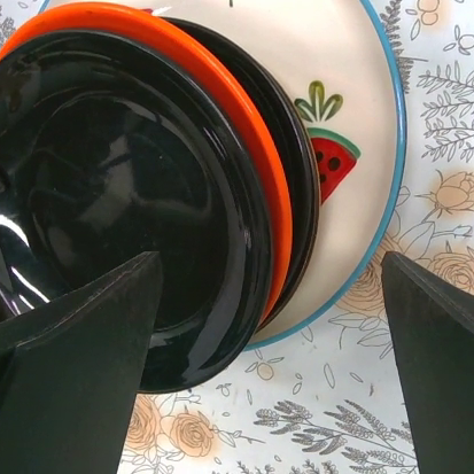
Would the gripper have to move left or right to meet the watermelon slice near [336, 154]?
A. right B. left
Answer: A.
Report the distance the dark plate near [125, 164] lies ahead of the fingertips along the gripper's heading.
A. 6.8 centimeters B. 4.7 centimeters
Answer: B.
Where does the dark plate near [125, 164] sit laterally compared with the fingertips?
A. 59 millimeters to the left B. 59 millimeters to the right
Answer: A.
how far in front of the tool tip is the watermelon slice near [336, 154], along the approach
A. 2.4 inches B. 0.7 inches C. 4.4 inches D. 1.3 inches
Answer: A.
